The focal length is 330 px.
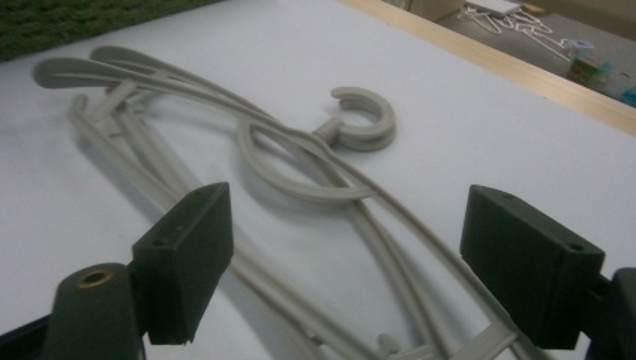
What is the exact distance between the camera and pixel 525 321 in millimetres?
75

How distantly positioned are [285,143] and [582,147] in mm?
253

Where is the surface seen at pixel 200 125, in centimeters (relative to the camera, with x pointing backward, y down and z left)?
(-27.6, -4.6, 9.9)

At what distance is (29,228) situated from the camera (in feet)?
0.679

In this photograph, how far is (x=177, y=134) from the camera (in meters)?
0.267

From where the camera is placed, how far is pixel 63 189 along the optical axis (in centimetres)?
22.7

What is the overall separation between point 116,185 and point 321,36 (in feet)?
0.891

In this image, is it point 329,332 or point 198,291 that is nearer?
point 198,291

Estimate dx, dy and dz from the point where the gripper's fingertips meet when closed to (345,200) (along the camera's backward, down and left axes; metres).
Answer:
(-0.108, 0.007, -0.010)

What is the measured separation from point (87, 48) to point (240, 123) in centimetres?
22.2

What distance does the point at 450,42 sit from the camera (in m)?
0.420

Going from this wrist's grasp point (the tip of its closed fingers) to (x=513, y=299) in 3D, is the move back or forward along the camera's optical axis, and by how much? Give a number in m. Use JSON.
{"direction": "back", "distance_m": 0.034}

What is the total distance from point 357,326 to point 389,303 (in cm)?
2.3

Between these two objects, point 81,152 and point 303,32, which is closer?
point 81,152

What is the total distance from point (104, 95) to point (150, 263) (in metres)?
0.296

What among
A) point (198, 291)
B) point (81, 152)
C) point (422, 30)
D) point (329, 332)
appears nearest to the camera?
point (198, 291)

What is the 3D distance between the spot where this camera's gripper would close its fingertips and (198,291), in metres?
0.056

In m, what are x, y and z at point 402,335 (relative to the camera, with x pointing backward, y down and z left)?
(-0.175, 0.084, -0.046)

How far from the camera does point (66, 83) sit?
27.0 centimetres

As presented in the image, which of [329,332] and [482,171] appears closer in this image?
[329,332]

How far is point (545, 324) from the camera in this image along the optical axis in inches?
2.76

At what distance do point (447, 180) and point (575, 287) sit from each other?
0.611ft

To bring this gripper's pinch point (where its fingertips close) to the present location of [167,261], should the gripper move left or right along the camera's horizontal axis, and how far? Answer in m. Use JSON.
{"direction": "left", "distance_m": 0.039}

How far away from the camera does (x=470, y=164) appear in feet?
0.848

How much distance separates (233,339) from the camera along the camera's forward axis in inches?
6.71

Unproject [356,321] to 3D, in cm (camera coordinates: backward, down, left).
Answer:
(-17.9, 7.8, -2.1)

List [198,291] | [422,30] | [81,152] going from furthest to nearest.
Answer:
[422,30] > [81,152] > [198,291]
